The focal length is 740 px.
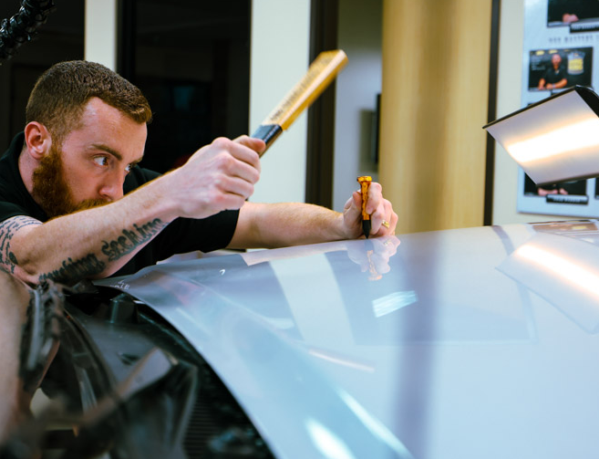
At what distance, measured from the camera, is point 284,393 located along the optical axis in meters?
0.35

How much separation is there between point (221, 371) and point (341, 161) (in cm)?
609

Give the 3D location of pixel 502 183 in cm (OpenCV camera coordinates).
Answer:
(79, -18, 290)

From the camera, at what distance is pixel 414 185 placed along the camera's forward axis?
3525 millimetres

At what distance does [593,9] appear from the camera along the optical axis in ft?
8.65

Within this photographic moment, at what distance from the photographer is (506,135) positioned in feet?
3.50

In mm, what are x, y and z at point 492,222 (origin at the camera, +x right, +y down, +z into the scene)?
(762, -29, 2941)

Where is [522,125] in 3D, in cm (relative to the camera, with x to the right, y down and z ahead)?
(30, -14, 101)

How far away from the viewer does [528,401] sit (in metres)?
0.34

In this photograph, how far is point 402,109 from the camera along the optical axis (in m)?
3.61

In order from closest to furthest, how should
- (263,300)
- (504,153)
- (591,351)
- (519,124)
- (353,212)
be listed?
(591,351) < (263,300) < (519,124) < (353,212) < (504,153)

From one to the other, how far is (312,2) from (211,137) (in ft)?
5.83

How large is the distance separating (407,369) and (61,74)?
48.7 inches

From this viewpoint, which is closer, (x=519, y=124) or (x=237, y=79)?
(x=519, y=124)

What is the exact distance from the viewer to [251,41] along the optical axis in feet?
12.4

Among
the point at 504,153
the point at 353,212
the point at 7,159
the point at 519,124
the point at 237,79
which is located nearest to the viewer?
the point at 519,124

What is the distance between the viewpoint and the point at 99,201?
1.41 metres

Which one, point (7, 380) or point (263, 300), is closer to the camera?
point (7, 380)

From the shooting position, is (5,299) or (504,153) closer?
(5,299)

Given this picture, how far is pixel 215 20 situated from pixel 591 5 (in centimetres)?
427

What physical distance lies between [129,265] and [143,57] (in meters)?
5.48

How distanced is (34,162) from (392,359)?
121 cm

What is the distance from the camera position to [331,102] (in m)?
3.56
